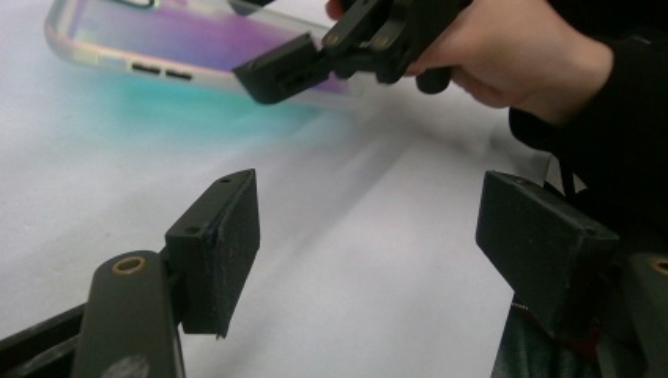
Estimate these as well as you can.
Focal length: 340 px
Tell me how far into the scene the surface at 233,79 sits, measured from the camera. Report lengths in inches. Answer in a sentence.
The scene depth at the surface at 233,79 is 6.6 inches.

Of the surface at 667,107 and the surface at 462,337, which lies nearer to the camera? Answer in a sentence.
Between the surface at 462,337 and the surface at 667,107, the nearer to the camera turns out to be the surface at 462,337.

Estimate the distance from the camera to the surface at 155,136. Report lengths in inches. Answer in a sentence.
Looking through the camera, the surface at 155,136 is about 7.0 inches away.

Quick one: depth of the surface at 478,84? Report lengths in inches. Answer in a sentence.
The surface at 478,84 has a depth from the camera of 9.1 inches.

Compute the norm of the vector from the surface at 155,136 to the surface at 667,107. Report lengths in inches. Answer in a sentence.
The 3D distance between the surface at 155,136 and the surface at 667,107 comes to 12.2 inches.

